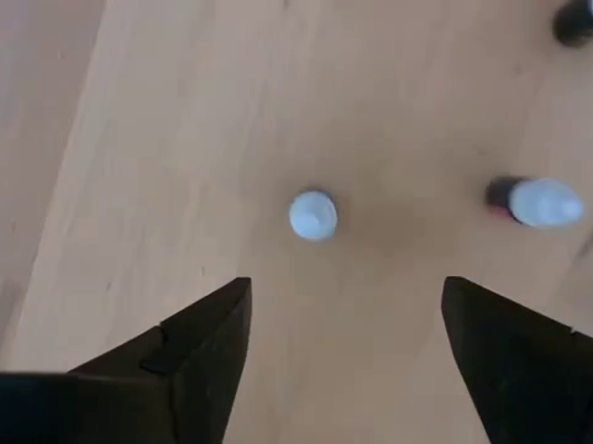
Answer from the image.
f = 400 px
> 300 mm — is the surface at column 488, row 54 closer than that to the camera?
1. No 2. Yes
2
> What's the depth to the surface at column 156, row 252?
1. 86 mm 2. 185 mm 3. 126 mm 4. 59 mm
2
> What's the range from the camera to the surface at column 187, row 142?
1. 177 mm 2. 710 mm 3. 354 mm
1
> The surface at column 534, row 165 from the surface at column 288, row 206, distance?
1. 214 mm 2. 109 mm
2
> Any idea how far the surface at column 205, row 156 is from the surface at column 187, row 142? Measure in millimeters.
10 mm
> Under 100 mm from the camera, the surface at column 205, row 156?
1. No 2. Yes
1
